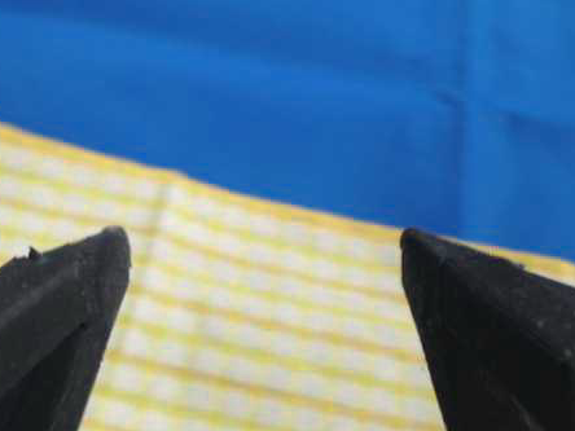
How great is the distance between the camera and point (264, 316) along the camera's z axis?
12.59 inches

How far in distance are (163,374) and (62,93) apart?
5.35 inches

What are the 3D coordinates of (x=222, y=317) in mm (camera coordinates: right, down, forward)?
(-25, 39, 317)

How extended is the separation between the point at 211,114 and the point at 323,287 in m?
0.095

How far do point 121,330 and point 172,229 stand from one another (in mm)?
47

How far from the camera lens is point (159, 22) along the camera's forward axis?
1.268ft

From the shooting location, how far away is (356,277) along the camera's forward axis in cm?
33.4

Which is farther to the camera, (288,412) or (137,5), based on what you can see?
(137,5)

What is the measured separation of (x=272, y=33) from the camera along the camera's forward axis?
39.5 cm

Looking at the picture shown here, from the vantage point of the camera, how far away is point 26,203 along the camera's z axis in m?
0.327

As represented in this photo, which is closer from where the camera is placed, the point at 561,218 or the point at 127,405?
the point at 127,405

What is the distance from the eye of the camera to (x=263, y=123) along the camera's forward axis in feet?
1.205

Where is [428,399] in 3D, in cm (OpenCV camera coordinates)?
(5.3, 7.0, 31.5)

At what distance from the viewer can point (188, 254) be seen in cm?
32.7

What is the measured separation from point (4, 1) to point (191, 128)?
110 millimetres

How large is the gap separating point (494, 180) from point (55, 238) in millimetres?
192

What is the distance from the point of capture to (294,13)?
40.3cm

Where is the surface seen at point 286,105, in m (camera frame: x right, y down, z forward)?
(0.000, -0.050, 0.375)

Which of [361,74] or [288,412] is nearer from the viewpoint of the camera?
[288,412]

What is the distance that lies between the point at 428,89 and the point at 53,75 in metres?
0.173

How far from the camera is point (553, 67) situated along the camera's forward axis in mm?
414
